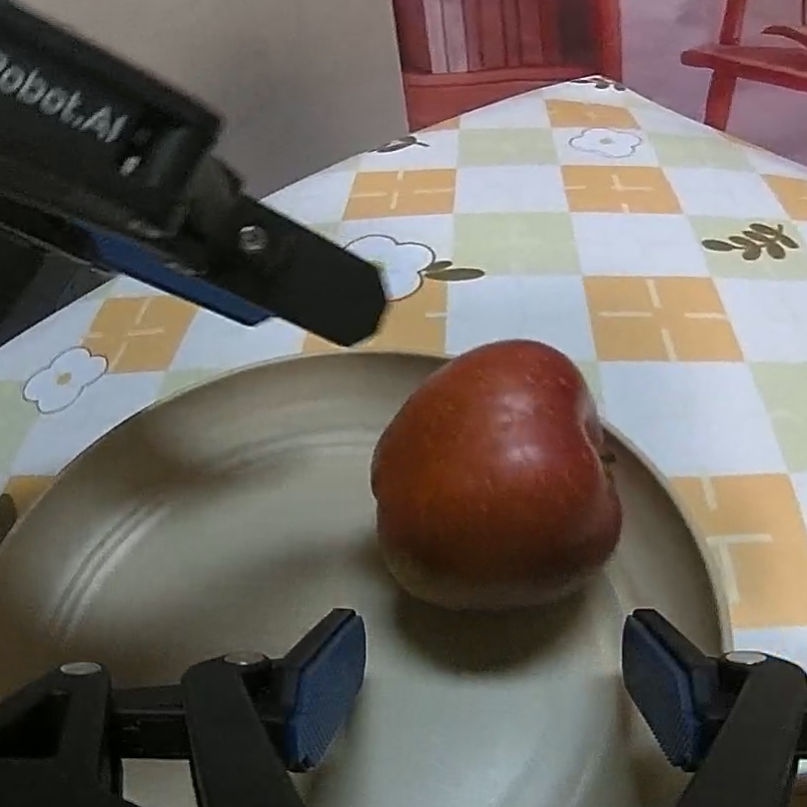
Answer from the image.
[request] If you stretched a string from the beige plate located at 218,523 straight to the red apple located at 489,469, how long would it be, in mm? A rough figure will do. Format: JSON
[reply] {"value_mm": 99}
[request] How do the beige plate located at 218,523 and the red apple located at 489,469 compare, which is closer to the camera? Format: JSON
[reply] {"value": "red apple"}
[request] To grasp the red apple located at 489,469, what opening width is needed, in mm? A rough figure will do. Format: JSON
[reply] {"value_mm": 53}
